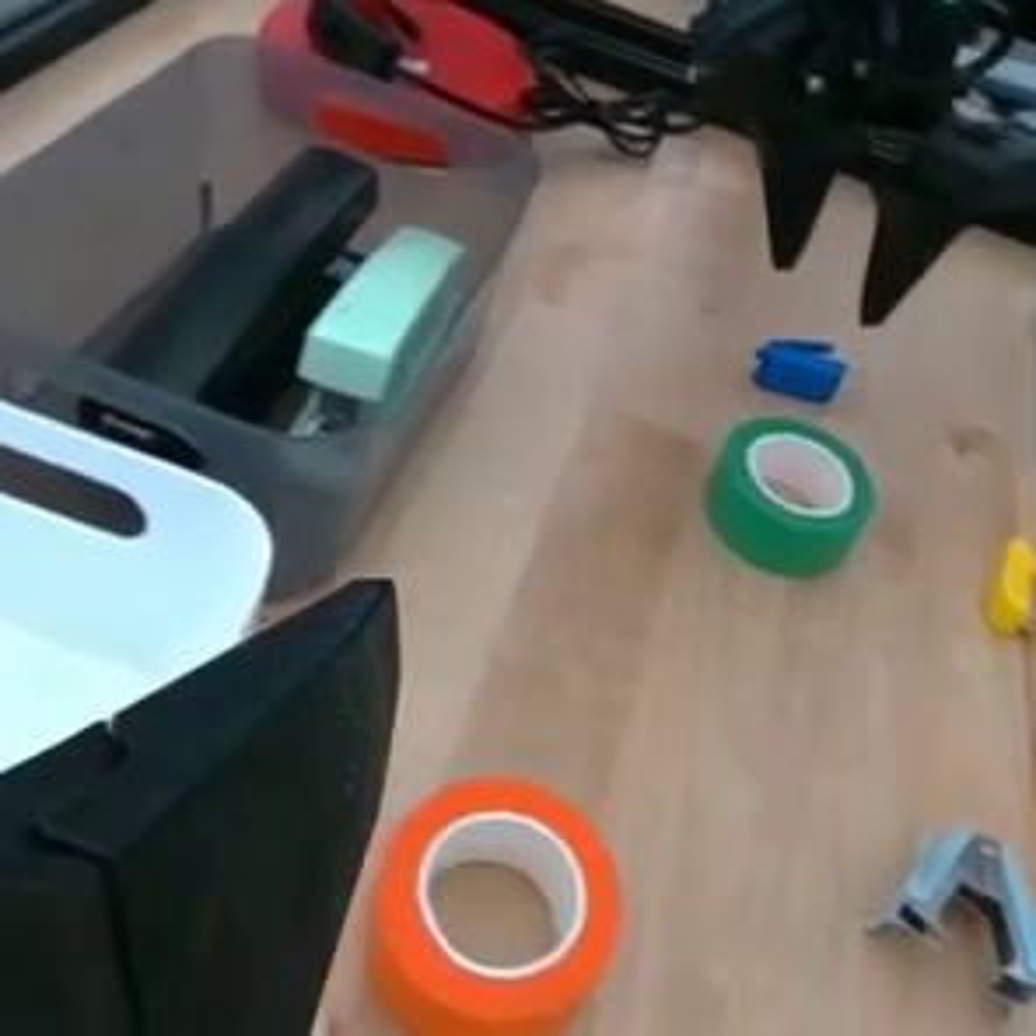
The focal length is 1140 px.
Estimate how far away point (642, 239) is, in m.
0.565
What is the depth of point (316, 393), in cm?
39.0
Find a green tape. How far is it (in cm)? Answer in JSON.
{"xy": [792, 481], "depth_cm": 43.5}
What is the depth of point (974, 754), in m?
0.386
